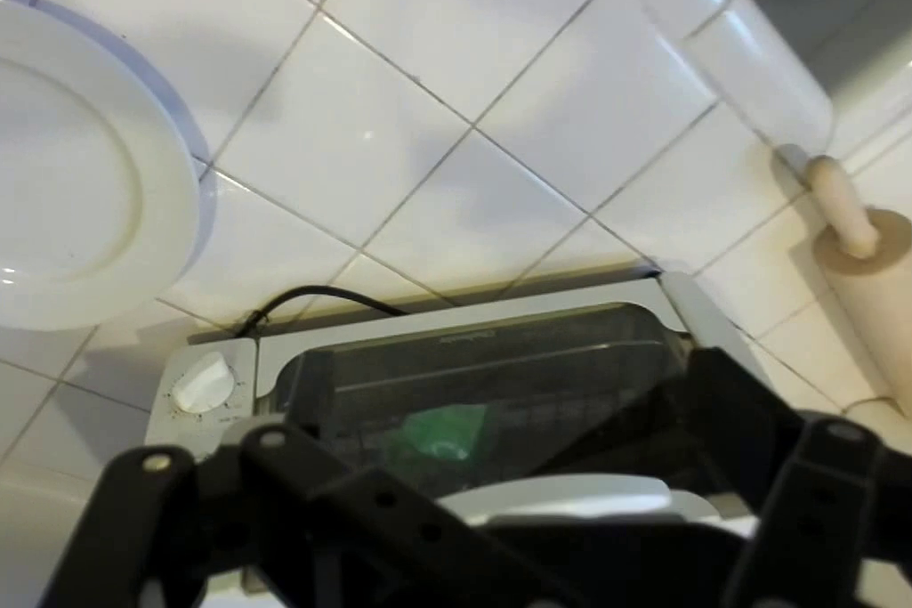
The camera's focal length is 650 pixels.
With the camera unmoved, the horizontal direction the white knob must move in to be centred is right.
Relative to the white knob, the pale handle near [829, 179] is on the right in the image.
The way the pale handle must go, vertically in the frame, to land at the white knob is down.
